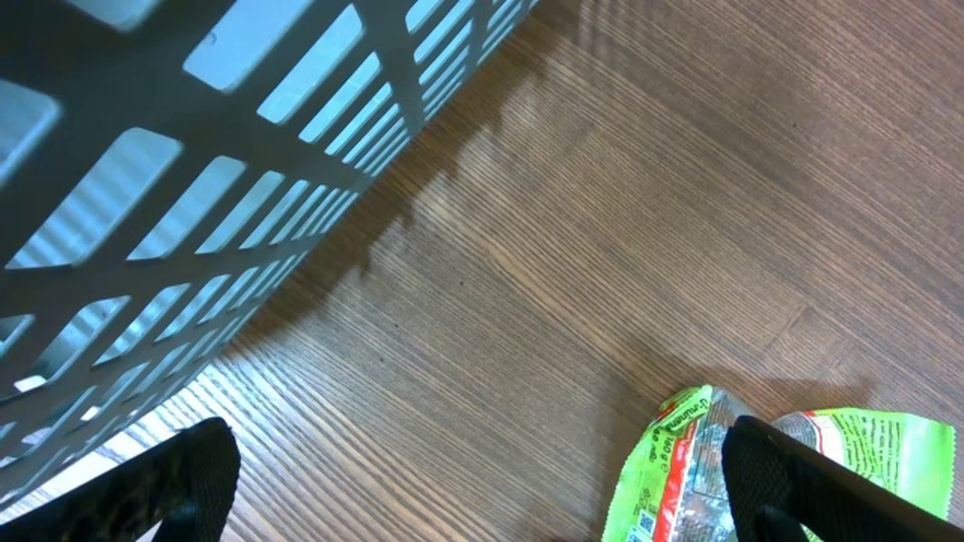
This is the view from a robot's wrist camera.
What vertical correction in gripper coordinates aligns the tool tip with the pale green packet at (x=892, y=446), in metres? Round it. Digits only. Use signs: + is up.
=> -0.13
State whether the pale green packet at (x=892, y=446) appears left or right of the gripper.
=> right
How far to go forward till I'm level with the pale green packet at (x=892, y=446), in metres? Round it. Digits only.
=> 0.13
